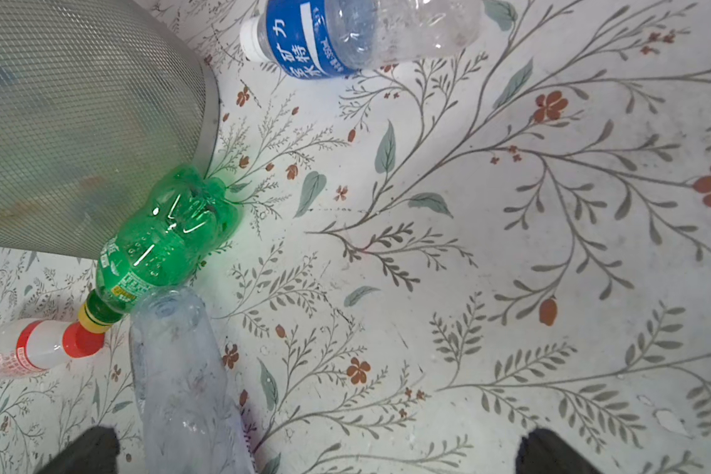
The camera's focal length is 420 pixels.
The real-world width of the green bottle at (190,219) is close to 6 centimeters.
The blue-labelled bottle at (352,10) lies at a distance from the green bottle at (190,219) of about 17 centimeters.
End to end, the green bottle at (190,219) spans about 16 centimeters.
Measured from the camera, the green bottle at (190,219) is 30 centimeters away.
